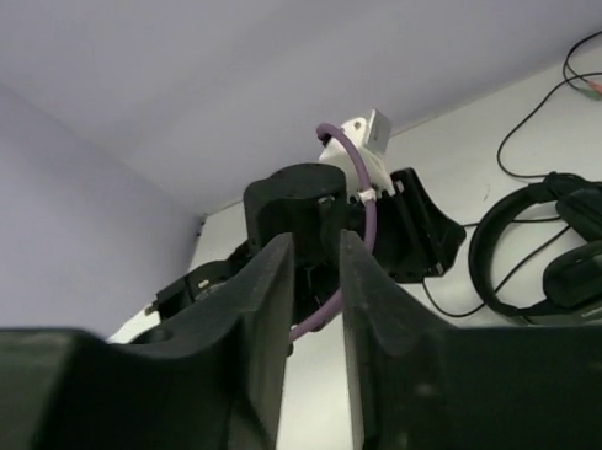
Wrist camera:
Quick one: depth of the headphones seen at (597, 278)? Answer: about 16.3 inches
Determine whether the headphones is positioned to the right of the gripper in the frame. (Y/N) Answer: Y
